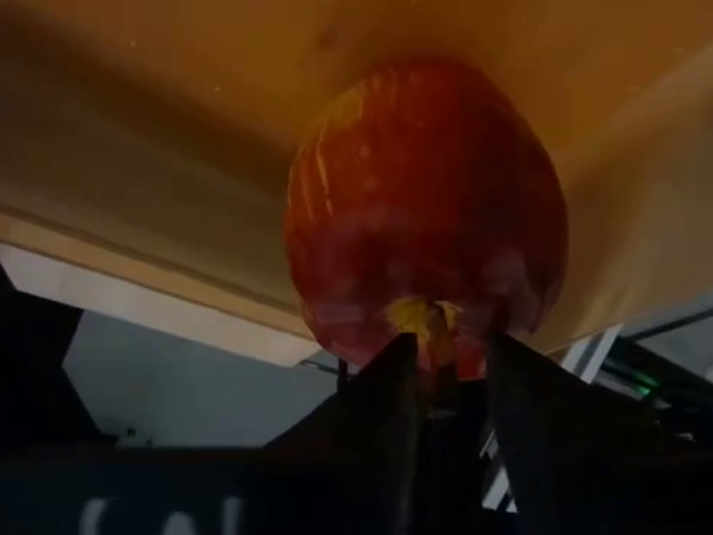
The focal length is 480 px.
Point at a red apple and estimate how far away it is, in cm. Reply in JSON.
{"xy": [425, 216], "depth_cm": 11.2}
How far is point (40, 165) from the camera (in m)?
0.14
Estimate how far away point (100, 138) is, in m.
0.15
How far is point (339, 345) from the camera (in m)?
0.13
